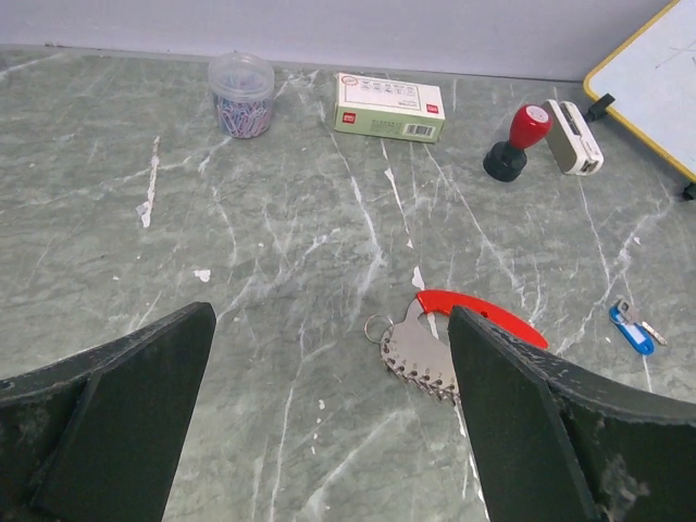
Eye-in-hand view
Input: Does the end effector need a leftward or rightward shift to align with the small box located at (381, 108)? Use a full sentence.
Output: To reach the small box located at (381, 108), the hand has to go right.
Input: remaining gripper advance to the small box located at (381, 108)? Use a full sentence.
Output: Counting only the direction the gripper points, the small box located at (381, 108) is ahead of the jaw tips by 0.309 meters.
Input: Is 0.85 meters more than the distance from the fingertips to the tiny blue-headed key located at (634, 332)? Answer yes or no.
Output: yes
